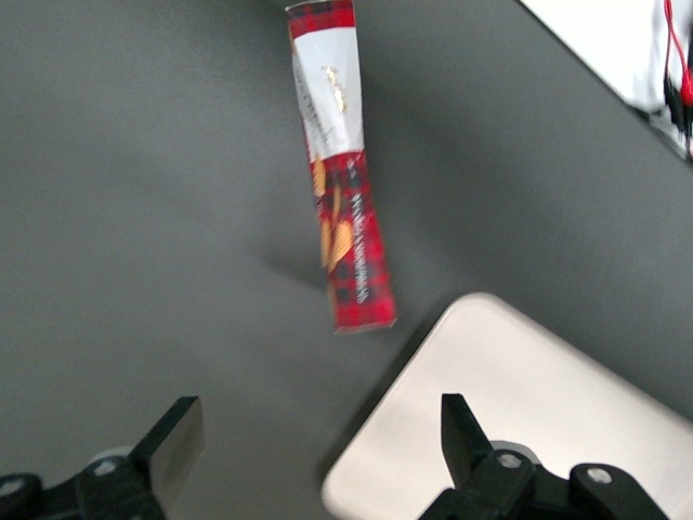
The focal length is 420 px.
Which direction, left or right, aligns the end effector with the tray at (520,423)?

right

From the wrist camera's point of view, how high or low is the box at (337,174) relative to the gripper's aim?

9.2 cm up

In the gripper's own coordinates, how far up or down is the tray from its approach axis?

15.0 cm down

